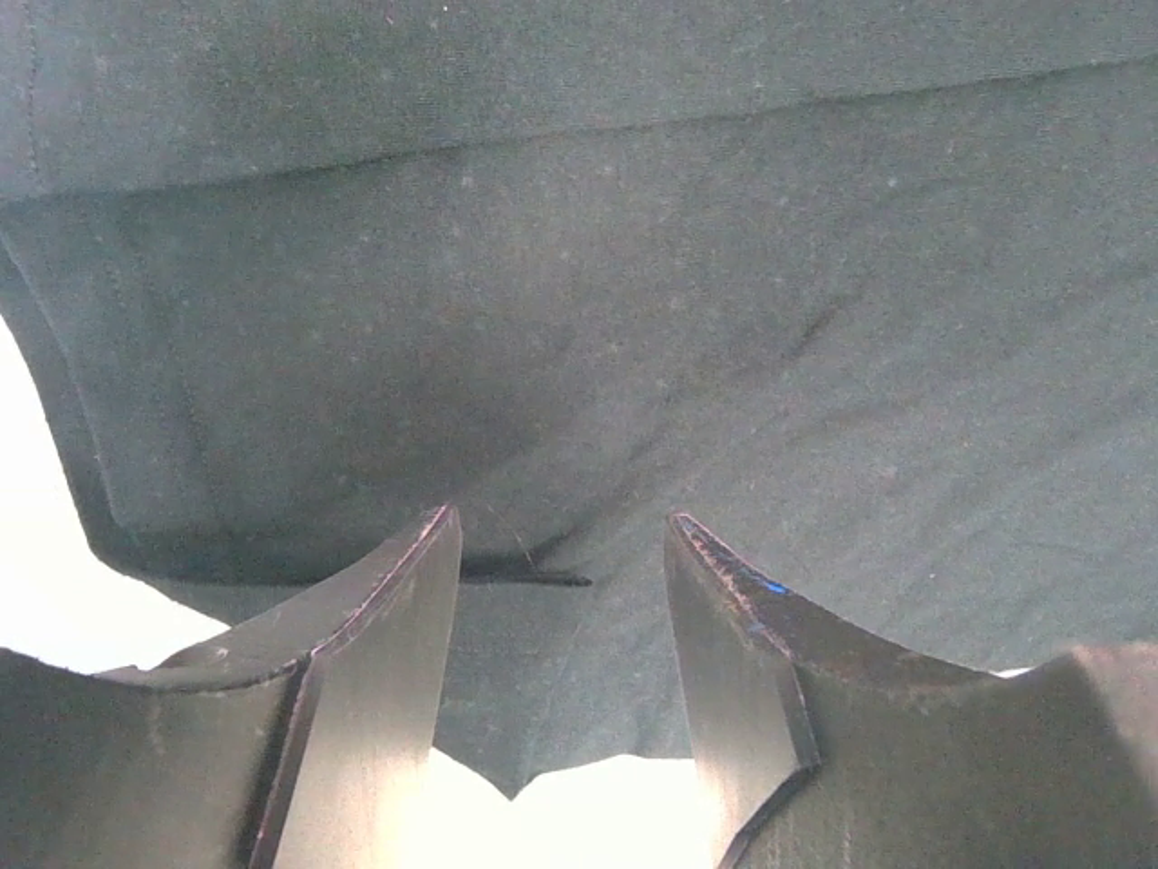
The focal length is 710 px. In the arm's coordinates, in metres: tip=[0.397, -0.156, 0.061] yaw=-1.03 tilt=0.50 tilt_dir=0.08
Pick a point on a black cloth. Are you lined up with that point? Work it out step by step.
Black cloth: at (789, 272)
Spot straight below the gripper: (522, 442)
Error right in the picture ≈ 0.071 m
Error up in the picture ≈ 0.042 m
Picture right, in the arm's axes = (cos(yaw), sin(yaw)) = (cos(-1.03), sin(-1.03)) = (0.515, -0.857)
Picture up, in the arm's axes = (-sin(yaw), cos(yaw)) = (0.857, 0.515)
Move = error right × picture right + error up × picture up = 0.071 × (0.515, -0.857) + 0.042 × (0.857, 0.515) = (0.073, -0.039) m
Target = tip + move = (0.397, -0.156) + (0.073, -0.039) = (0.470, -0.195) m
Distance to move = √(0.073² + (-0.039)²) = 0.083 m
Lined up (within 0.02 m)? 0.083 ≥ 0.02, so no
